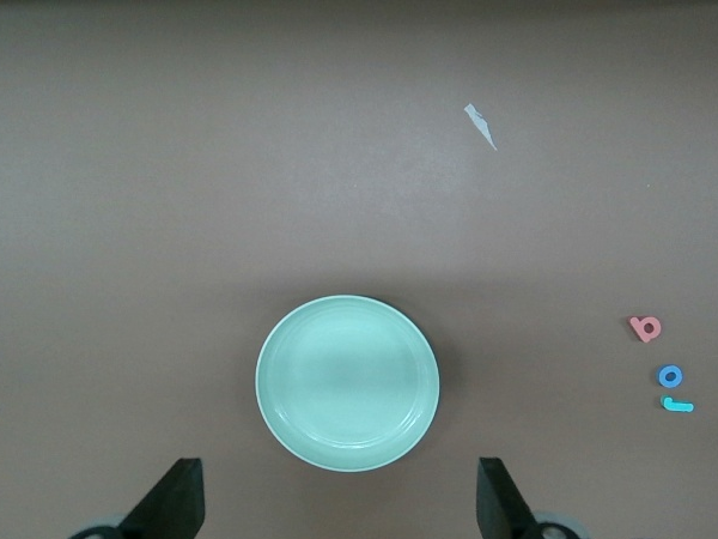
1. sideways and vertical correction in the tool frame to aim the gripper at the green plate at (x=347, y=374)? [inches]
0.7 inches to the left; 2.4 inches down
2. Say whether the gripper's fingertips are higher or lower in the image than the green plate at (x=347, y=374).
lower
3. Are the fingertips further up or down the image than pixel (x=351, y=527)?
up
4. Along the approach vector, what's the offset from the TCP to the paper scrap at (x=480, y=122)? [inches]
approximately 13.1 inches
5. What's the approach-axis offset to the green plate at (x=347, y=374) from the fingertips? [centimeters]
approximately 35.4 centimeters
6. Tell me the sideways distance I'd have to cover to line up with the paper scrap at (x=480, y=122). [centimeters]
12.3 centimeters to the right
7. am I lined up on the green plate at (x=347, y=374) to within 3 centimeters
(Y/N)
N
